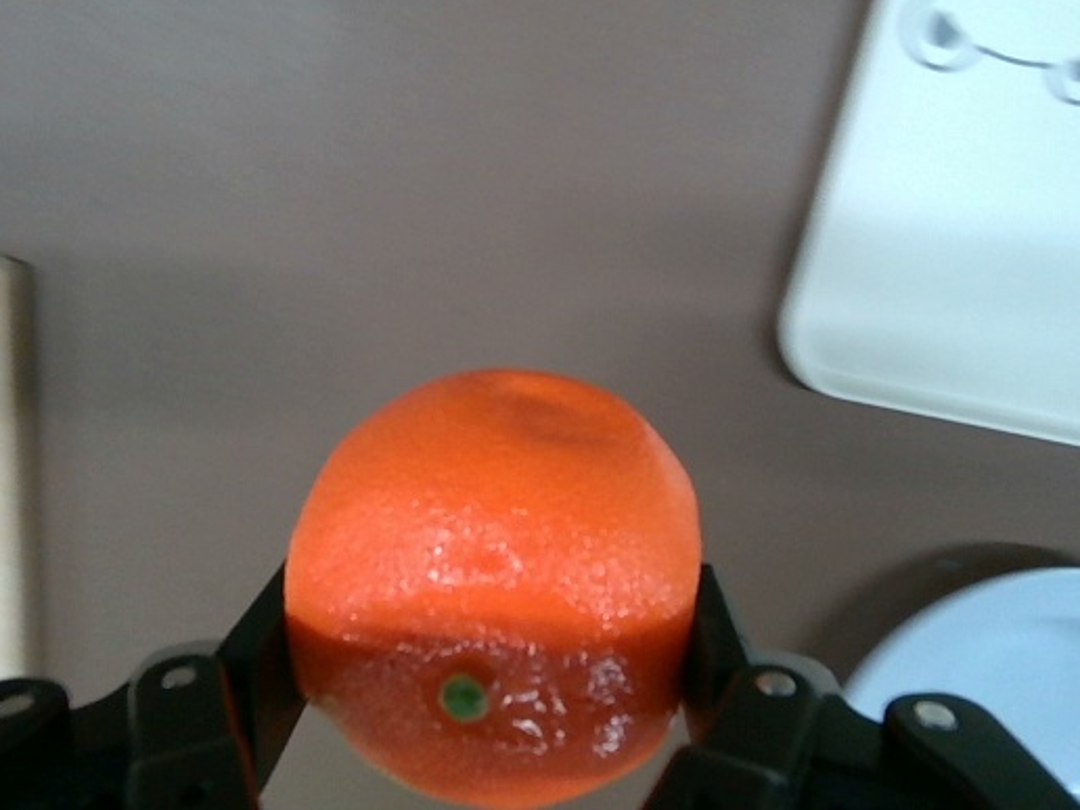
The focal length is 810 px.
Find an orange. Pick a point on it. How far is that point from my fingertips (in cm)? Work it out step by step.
Where the fingertips would meet: pixel (499, 623), depth: about 16.4 cm
Orange: pixel (495, 553), depth: about 12.1 cm
Ahead = object depth - fingertip depth = 12.1 - 16.4 = -4.3 cm
Right of the fingertips: about 0.2 cm
Down from the fingertips: about -2.7 cm
Total distance = sqrt(ahead^2 + right^2 + down^2) = sqrt((-4.3)^2 + 0.2^2 + (-2.7)^2) = 5.1 cm
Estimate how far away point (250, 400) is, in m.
0.385
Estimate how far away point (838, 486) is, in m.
0.409
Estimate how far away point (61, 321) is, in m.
0.371
